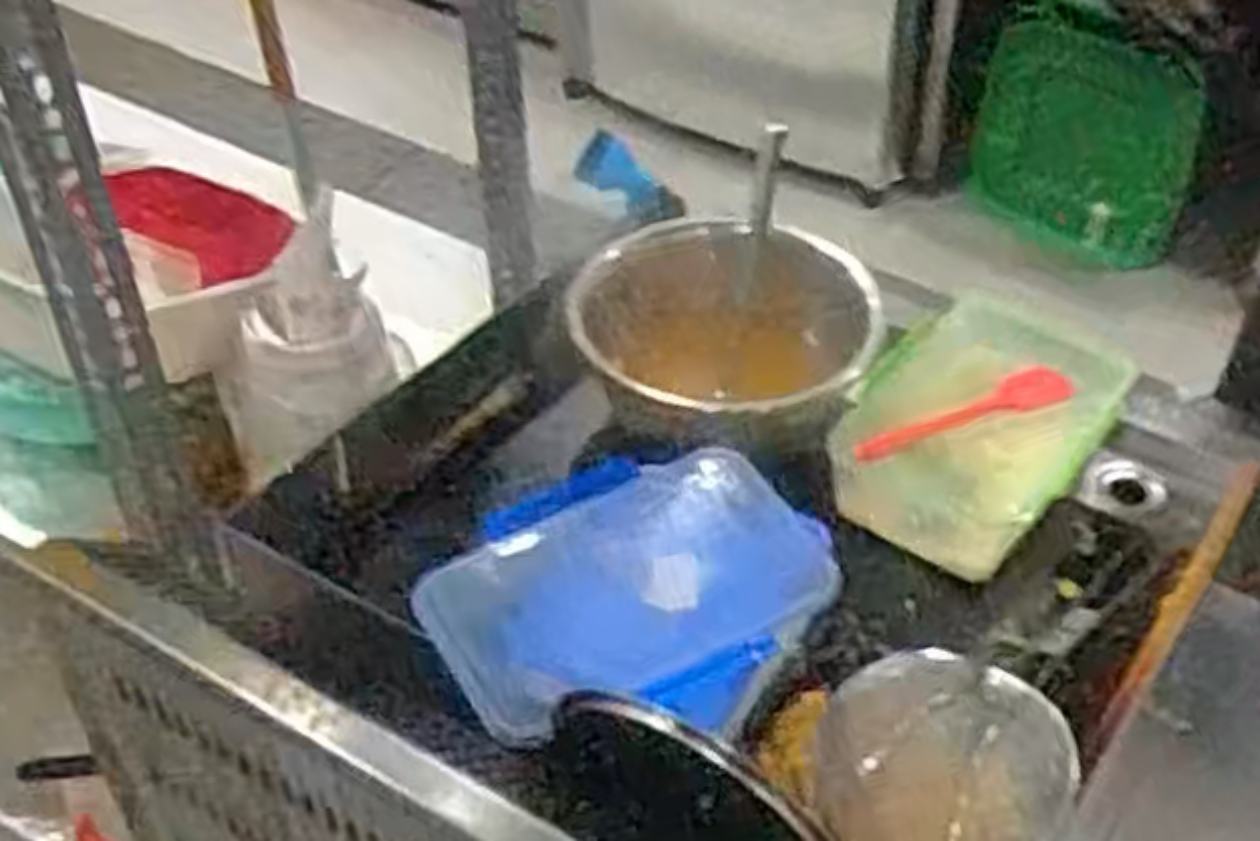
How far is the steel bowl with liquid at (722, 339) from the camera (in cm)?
121.4
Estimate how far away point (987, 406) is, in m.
1.141
